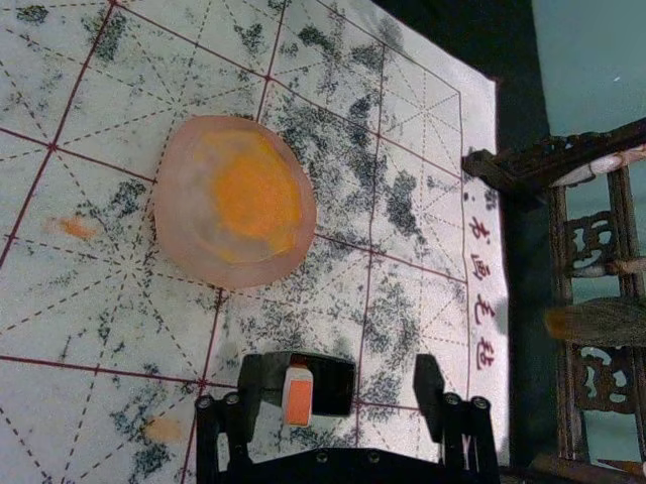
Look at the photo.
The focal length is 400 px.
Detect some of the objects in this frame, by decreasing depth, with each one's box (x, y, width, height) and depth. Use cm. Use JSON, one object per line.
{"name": "calligraphy brush", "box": [569, 257, 77, 21], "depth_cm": 25.4}
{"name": "calligraphy brush", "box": [545, 296, 101, 50], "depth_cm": 23.6}
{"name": "pink translucent bowl", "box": [154, 116, 162, 172], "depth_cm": 20.8}
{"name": "white calligraphy felt mat", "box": [0, 0, 509, 483], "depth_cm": 18.7}

